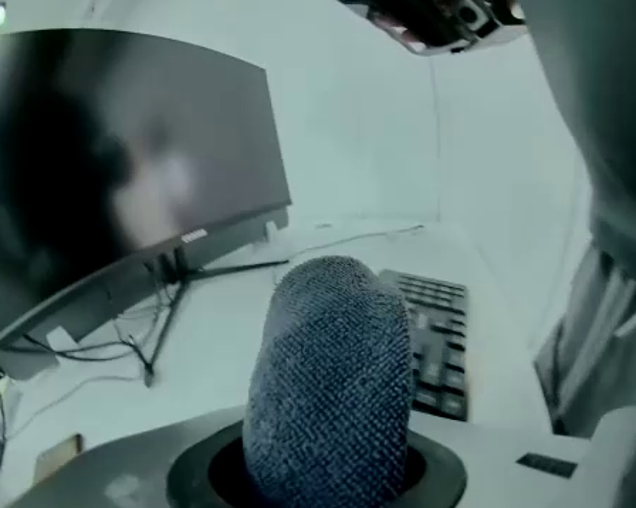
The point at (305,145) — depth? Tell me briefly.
The point at (305,145) has a depth from the camera of 32.8 inches.

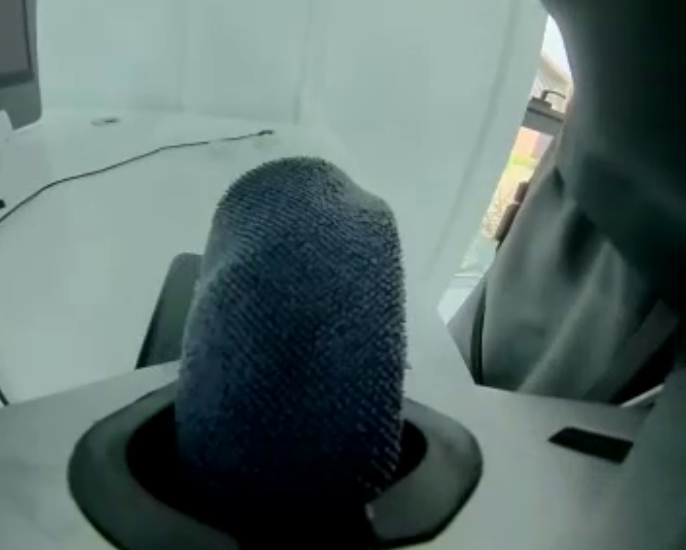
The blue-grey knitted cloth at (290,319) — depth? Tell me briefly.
The blue-grey knitted cloth at (290,319) has a depth from the camera of 2.5 inches.

